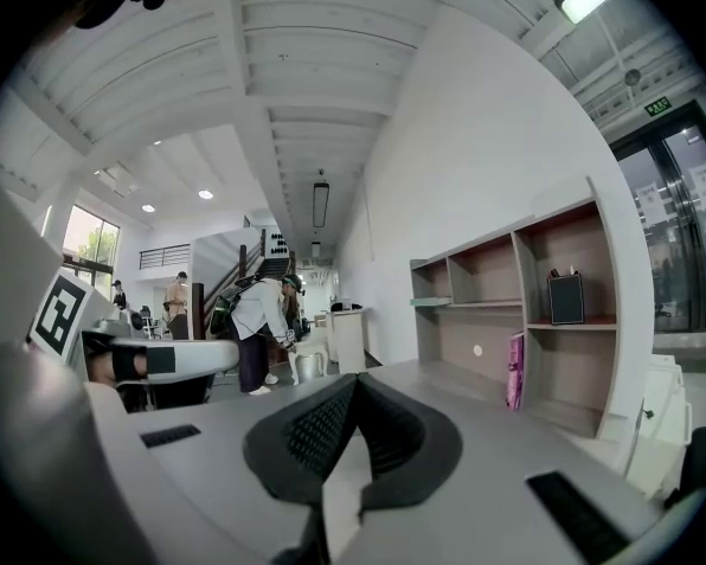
(1) Depth reading at point (218, 267)?
Solution: 10.5 feet.
(2) Compute the norm of the vector from point (300, 160) to the pink book at pixel (515, 371).
Solution: 8.6 feet.
(3) how far point (305, 155) from point (216, 269)
Solution: 9.2 feet.
(4) Could you estimate how far the pink book at pixel (515, 371) is from the camera?
Solution: 1.2 feet.
(5) Quick one: depth of point (300, 160)?
Solution: 6.4 feet.
(6) Could you estimate how far point (216, 269) is from the camera?
Solution: 10.2 feet.
(7) Report the depth value at point (382, 243).
Solution: 5.7 feet.
